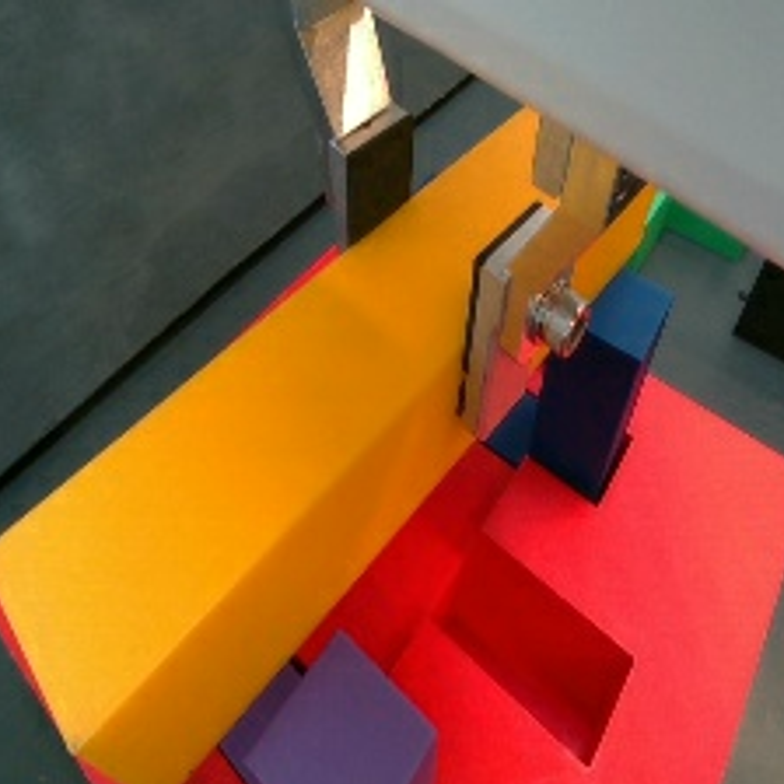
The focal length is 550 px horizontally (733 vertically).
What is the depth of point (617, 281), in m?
0.19
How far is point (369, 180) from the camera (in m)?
0.13
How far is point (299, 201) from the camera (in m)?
0.39
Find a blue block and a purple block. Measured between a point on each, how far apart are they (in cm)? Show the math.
Blue block: at (586, 400), depth ≈ 19.1 cm
Purple block: at (348, 768), depth ≈ 11.6 cm
Difference across the image ≈ 10.0 cm
Depth difference = 19.1 - 11.6 = 7.5 cm
Total distance = √(difference across the image² + depth difference²) = √(10.0² + 7.5²) = 12.5 cm
